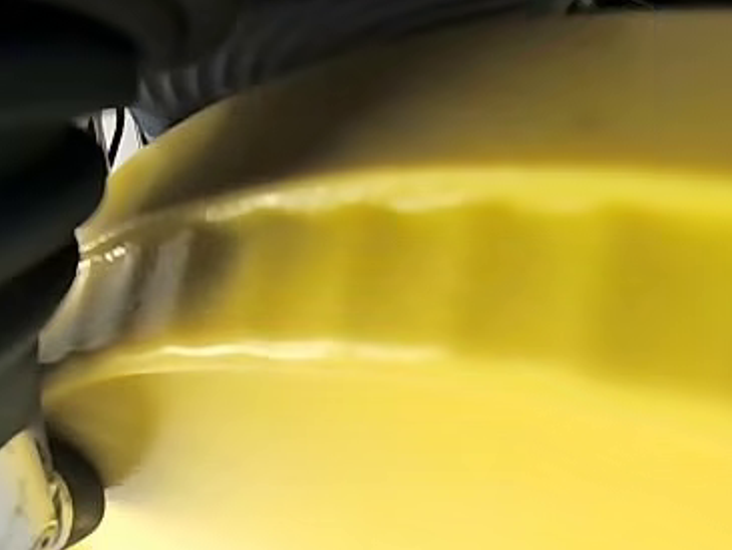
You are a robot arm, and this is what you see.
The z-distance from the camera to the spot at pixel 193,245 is 0.067 metres.
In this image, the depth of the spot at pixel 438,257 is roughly 0.057 metres.
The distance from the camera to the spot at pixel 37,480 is 0.075 metres.
